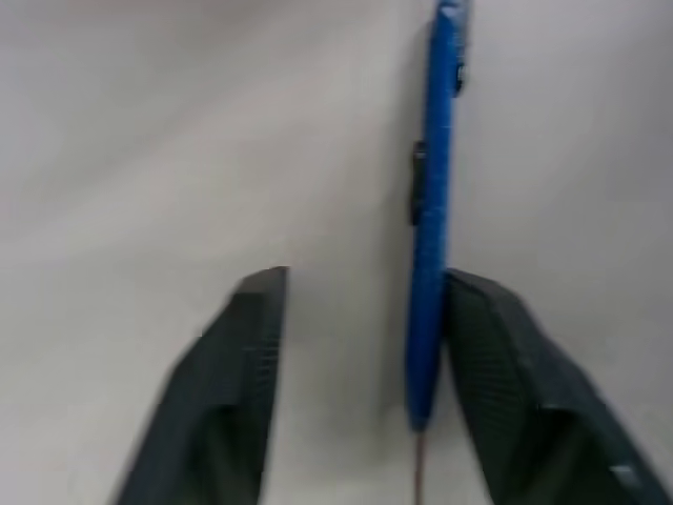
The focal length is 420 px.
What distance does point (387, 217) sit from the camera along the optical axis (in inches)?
3.77

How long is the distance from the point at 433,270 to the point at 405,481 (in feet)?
0.146

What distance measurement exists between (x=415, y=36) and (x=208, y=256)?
0.258 ft

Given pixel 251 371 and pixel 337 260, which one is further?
pixel 337 260

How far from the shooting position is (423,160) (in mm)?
97

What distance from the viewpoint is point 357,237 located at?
0.095 meters

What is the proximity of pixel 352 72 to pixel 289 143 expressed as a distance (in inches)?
1.02

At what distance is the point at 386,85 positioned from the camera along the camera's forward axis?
0.106 meters

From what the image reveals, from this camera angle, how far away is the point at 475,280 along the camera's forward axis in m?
0.088

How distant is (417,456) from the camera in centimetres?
8.3

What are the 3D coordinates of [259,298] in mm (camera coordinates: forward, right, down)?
(84, -16, 9)

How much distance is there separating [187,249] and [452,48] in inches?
3.28

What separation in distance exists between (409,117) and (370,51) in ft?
0.077

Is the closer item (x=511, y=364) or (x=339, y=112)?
(x=511, y=364)

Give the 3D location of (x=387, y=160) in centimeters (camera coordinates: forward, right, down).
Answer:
(10.0, 1.2, -2.3)

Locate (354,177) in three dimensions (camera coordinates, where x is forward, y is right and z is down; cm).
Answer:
(10.0, 0.5, -1.8)

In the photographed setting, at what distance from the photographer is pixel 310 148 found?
0.344 ft

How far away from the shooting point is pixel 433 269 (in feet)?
0.307

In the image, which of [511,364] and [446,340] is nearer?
[511,364]

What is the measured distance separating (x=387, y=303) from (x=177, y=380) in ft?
0.149

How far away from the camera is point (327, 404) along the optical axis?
0.286 ft
